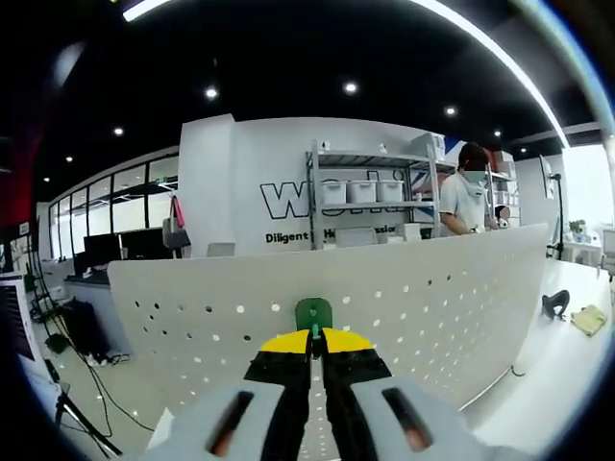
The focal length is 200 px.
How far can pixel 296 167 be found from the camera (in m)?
2.518

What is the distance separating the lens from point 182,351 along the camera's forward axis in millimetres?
130

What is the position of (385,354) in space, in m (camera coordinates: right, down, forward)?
(0.068, 0.110, 0.154)

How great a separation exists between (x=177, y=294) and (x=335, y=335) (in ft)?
0.395

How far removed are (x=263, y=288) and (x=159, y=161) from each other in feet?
12.525

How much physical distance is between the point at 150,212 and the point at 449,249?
3756mm

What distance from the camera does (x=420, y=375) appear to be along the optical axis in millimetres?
165

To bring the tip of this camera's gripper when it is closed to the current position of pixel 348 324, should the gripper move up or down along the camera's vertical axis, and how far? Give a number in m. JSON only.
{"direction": "down", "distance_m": 0.019}

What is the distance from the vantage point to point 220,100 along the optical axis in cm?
210.6

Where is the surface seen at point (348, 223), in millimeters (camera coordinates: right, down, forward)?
(476, -152, 2629)

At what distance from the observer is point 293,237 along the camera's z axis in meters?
2.574

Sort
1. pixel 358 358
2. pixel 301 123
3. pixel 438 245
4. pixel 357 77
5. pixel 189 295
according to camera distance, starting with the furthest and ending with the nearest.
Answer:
pixel 301 123 → pixel 357 77 → pixel 438 245 → pixel 189 295 → pixel 358 358

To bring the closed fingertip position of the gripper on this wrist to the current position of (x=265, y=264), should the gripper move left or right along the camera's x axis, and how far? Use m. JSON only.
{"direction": "left", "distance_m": 0.029}

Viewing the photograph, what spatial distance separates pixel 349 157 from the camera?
84.22 inches

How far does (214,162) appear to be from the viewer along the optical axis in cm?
211.8

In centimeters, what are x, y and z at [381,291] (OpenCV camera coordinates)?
(5.4, 4.4, 14.7)

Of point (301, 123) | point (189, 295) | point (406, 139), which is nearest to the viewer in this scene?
point (189, 295)

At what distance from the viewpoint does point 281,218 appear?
2536 mm

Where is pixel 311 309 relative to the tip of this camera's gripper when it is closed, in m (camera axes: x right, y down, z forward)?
(0.003, -0.001, 0.004)

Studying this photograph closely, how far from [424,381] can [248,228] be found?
2515mm

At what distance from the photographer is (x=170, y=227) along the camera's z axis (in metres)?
1.886

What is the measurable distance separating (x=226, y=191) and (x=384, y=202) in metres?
1.781

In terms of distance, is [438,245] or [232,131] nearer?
[438,245]

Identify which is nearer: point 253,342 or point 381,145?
point 253,342

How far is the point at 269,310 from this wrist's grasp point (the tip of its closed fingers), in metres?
0.031

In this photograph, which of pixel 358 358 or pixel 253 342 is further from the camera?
pixel 253 342

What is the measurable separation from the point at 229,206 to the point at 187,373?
7.433 ft
